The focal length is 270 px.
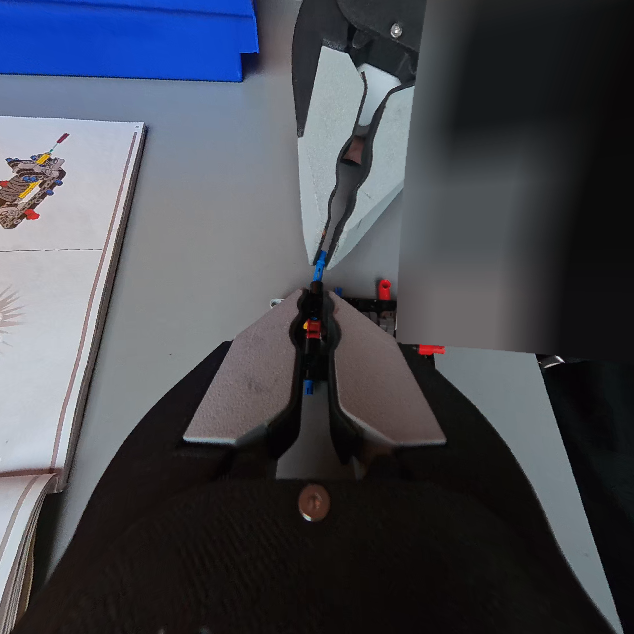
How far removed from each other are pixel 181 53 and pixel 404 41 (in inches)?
9.05

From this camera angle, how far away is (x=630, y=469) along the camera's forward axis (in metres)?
0.159

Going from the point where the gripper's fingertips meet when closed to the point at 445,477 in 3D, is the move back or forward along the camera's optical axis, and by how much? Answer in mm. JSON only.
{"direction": "back", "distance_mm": 95}

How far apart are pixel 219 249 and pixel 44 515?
6.64 inches

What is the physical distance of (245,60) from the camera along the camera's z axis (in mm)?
286

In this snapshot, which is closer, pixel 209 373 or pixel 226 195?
pixel 209 373

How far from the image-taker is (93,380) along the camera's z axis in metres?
0.152

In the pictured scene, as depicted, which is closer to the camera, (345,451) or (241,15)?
(345,451)

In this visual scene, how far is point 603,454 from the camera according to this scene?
169mm

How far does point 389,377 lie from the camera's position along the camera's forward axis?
0.267 ft

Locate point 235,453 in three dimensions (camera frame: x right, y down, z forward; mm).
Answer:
(-19, 32, 63)

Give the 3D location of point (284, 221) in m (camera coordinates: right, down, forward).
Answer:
(-0.026, -0.075, 0.209)

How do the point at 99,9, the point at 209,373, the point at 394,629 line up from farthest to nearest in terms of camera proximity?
the point at 99,9, the point at 209,373, the point at 394,629

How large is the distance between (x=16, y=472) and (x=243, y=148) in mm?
261

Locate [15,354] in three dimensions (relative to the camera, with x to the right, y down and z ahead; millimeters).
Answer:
(-168, 21, 148)

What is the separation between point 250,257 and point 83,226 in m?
0.115

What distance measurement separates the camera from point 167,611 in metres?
0.038

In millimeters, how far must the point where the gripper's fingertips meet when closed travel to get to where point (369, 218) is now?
49

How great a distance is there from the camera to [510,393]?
0.173 meters

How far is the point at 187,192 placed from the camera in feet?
0.690

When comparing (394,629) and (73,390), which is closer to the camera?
(394,629)

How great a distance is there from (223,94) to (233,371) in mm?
302

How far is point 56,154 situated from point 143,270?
129 mm

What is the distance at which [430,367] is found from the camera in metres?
0.085

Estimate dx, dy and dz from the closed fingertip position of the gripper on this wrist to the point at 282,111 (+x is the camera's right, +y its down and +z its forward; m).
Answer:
(-0.033, -0.185, 0.107)

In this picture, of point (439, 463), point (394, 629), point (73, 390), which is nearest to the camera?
point (394, 629)

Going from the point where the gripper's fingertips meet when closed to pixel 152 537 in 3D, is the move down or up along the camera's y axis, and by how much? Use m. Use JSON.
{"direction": "down", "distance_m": 0.053}
